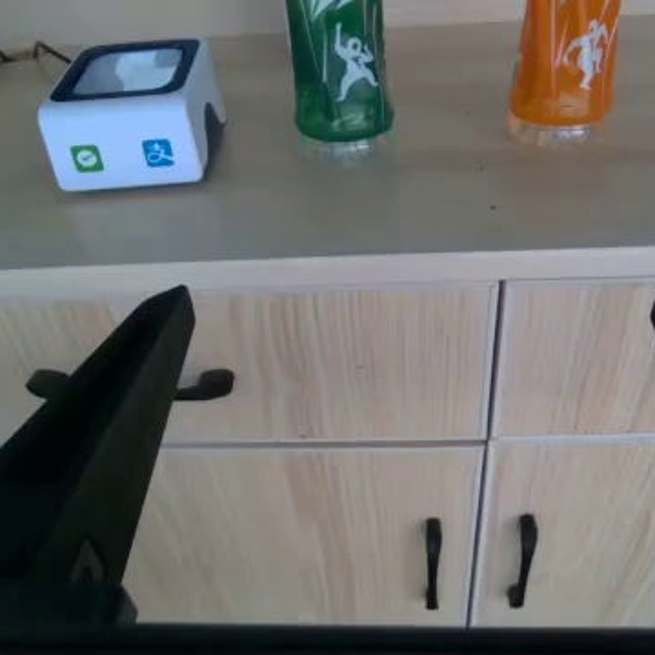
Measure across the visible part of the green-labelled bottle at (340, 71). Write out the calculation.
Real size ≈ 5.6 cm
Edge pixels: (293, 75), (384, 68)
Apparent size = √((384 - 293)² + (75 - 68)²) = 91 px
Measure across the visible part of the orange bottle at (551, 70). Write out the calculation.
Real size ≈ 6.2 cm
Edge pixels: (515, 68), (613, 74)
Apparent size = √((613 - 515)² + (74 - 68)²) = 98 px
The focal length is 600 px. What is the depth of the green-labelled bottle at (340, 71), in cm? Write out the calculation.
Depth = focal length × real size / apparent size = 600 × 5.6 / 91 = 36.9 cm
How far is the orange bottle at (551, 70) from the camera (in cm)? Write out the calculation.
Depth = focal length × real size / apparent size = 600 × 6.2 / 98 = 38.0 cm
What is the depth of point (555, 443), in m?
0.41
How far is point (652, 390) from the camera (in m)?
0.38
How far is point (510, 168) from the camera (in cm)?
38.3
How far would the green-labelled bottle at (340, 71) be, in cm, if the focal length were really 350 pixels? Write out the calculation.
Depth = focal length × real size / apparent size = 350 × 5.6 / 91 = 21.5 cm
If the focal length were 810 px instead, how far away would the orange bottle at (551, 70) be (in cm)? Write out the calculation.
Depth = focal length × real size / apparent size = 810 × 6.2 / 98 = 51.2 cm
